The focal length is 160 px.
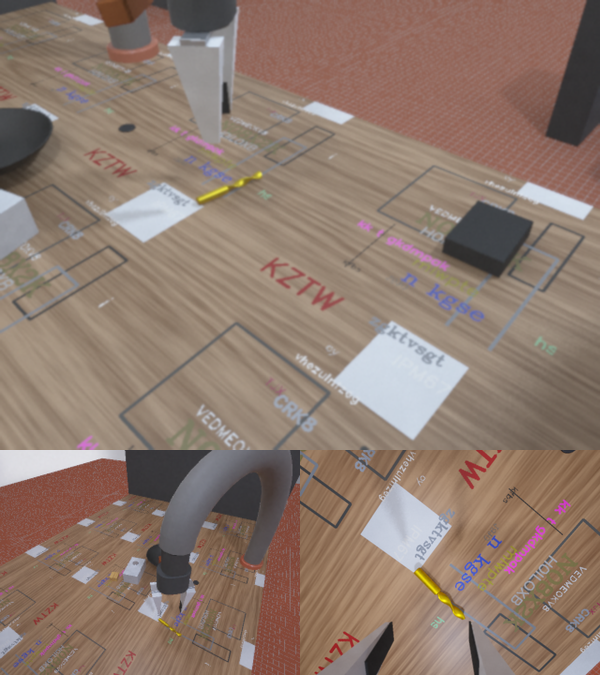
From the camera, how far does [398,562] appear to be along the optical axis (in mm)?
199

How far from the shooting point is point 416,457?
17.8cm

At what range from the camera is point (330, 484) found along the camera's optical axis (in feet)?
0.598

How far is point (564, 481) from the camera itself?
7.26 inches

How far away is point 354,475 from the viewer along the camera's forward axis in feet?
0.594

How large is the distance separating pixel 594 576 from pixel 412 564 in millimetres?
231

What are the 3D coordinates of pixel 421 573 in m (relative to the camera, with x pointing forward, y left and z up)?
(0.192, 0.034, -0.013)

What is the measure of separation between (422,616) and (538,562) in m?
0.164

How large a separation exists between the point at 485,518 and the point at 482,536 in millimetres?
21

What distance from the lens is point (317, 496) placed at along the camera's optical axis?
185mm

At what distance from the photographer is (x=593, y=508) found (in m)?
0.190

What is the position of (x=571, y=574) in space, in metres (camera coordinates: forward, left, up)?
(0.204, -0.153, -0.015)

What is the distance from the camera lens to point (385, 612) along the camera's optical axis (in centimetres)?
21.1

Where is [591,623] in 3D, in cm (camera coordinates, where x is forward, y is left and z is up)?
(21.7, -19.0, -8.2)

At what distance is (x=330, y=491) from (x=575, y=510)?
0.937 feet

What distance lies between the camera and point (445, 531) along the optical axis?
0.634 feet

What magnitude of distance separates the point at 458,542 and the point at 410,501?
0.073 m
